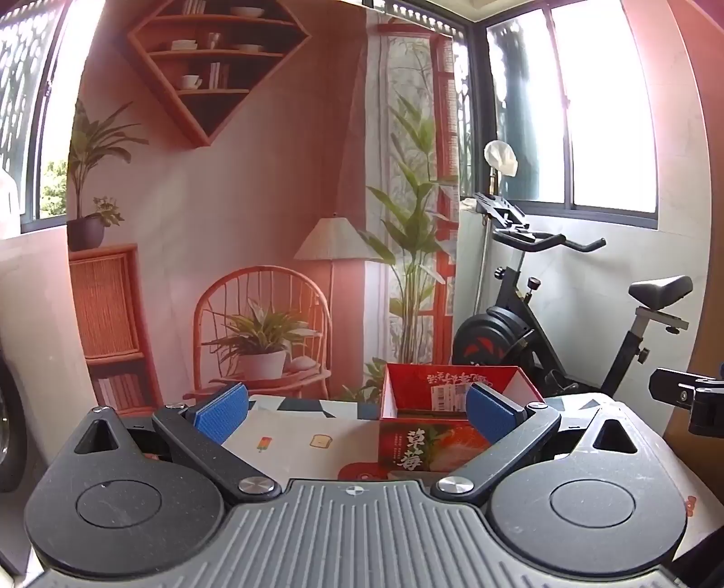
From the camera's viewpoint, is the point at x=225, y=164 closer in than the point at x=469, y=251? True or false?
true
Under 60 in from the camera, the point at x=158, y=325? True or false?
true
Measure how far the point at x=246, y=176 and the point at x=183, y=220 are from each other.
8.2 in
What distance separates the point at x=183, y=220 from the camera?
30.6 in
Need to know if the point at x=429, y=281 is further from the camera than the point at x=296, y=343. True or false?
true
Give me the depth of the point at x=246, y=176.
32.6 in
